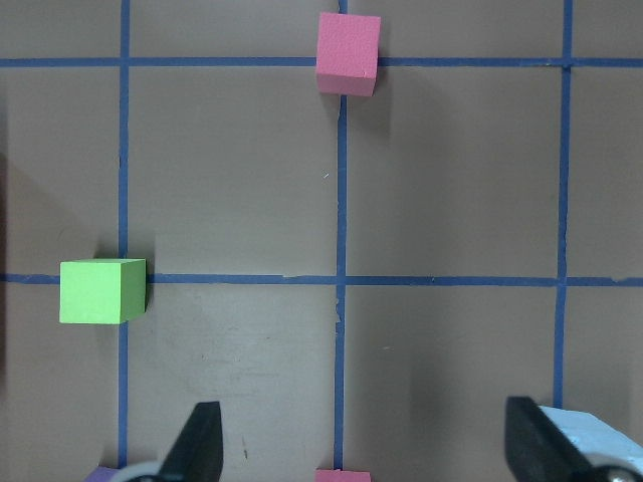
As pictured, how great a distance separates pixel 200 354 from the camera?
513 mm

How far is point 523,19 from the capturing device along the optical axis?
0.50 meters

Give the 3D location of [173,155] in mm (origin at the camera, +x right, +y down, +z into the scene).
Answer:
(-166, -96, 511)

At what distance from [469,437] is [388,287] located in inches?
7.34

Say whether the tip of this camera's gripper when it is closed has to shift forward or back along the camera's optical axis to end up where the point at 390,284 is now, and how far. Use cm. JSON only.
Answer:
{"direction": "forward", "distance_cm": 34.9}

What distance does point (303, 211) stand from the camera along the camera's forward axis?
1.673 ft

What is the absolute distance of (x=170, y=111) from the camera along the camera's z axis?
51.1 cm

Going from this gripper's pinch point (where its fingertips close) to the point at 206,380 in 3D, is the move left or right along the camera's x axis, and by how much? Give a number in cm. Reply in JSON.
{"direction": "left", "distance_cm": 14.2}

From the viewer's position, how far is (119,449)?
51.6 centimetres

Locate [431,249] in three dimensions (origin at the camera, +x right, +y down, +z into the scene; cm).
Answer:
(11.7, 0.7, 50.8)

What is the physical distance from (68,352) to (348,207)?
0.35 m

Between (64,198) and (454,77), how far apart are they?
447 mm

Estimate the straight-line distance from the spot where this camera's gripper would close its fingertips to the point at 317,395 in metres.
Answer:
0.37

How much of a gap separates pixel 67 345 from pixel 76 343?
0.034 feet

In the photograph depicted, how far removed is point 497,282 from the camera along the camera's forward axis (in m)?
0.51

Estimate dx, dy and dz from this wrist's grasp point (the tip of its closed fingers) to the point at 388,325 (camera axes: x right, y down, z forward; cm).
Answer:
(5.8, 3.3, 34.9)

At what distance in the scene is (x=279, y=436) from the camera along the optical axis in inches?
20.18

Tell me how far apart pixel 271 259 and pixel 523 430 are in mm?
398

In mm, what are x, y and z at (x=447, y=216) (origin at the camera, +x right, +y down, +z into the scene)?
(134, -29, 507)

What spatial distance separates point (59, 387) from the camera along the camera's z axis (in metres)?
0.52

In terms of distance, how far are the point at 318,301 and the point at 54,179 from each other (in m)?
0.32

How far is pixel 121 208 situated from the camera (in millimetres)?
513
